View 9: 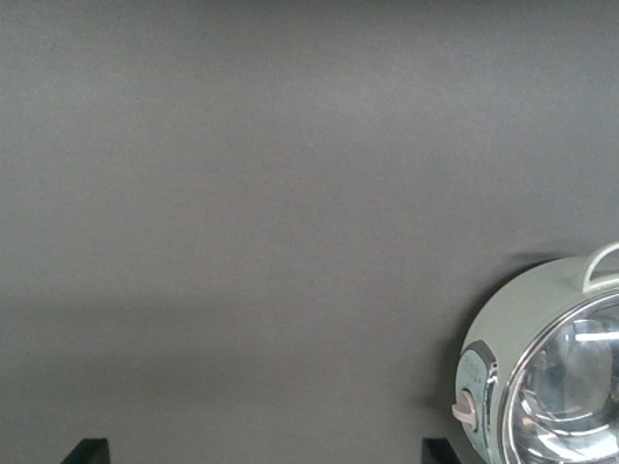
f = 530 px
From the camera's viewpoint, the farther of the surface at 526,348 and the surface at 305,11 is the surface at 305,11.
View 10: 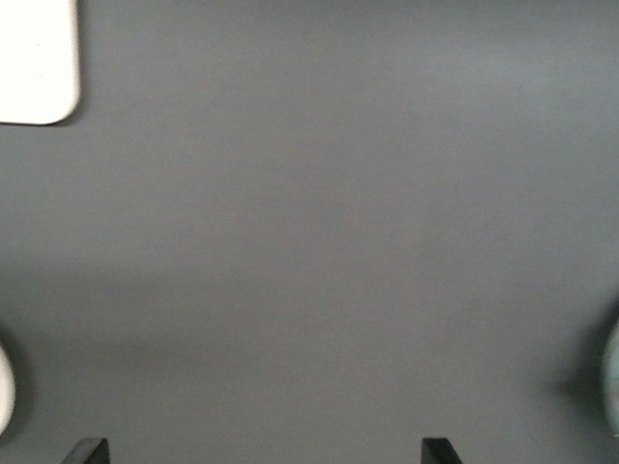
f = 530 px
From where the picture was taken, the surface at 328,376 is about 23 in away.
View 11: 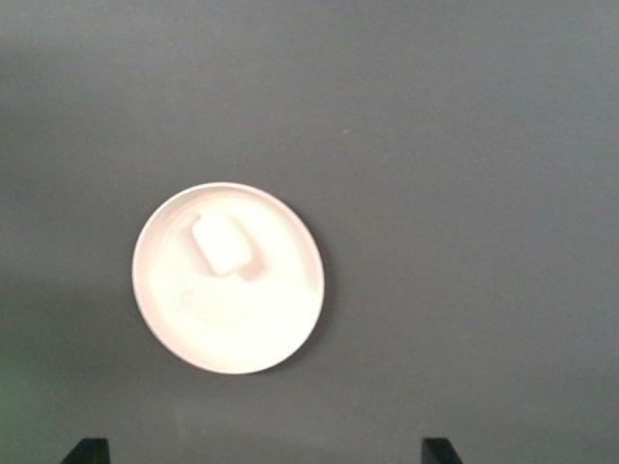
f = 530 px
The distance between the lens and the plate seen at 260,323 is 22 in.
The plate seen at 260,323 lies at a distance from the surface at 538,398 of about 12 in.
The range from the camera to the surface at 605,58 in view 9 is 21 in.
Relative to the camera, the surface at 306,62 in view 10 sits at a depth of 21 in.
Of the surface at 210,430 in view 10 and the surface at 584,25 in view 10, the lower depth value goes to the surface at 584,25 in view 10.
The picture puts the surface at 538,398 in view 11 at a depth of 21 in.
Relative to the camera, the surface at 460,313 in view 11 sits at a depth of 21 in.
